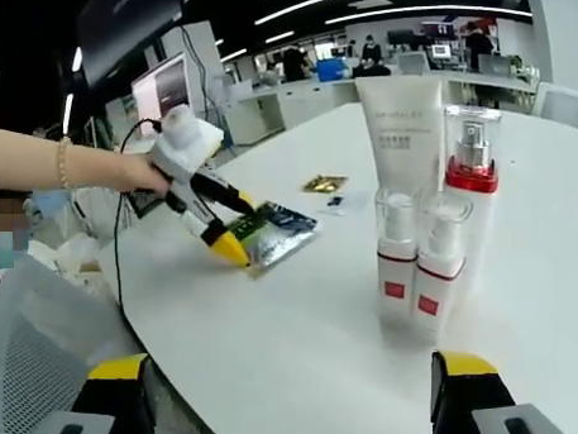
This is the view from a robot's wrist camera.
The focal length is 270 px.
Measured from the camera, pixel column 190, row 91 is 68 centimeters away.
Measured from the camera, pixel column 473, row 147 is 13 centimeters away.
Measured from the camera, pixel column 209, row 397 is 19 centimeters away.
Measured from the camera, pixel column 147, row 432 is 6 centimeters away.
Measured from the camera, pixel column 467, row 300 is 19 centimeters away.
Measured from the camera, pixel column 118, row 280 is 38 centimeters away.
